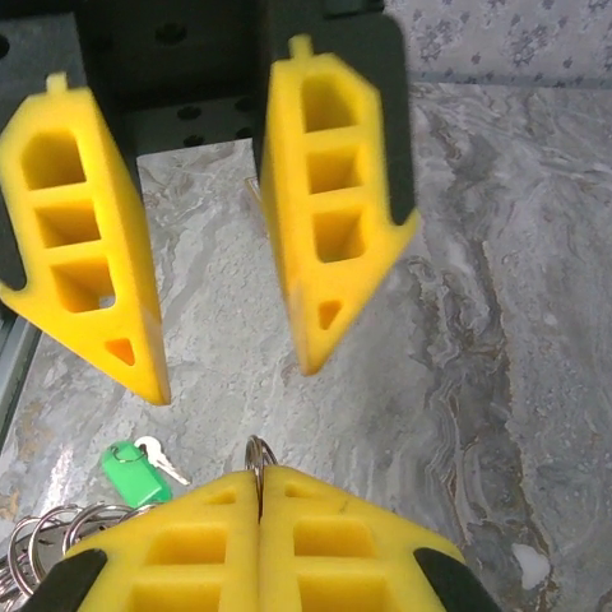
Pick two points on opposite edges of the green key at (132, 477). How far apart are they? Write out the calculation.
Physical span ≈ 2.1 cm
Opposite edges: (117, 489), (150, 465)
Apparent span = √((150 − 117)² + (489 − 465)²) = 41 px
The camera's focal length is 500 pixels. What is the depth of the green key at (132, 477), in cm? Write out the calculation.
Distance = focal length × physical span / apparent span = 500 × 2.1 / 41 = 25.6 cm
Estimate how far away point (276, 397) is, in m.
0.316
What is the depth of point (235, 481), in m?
0.085
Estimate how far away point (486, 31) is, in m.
0.590
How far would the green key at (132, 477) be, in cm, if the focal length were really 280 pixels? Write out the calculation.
Distance = focal length × physical span / apparent span = 280 × 2.1 / 41 = 14.3 cm
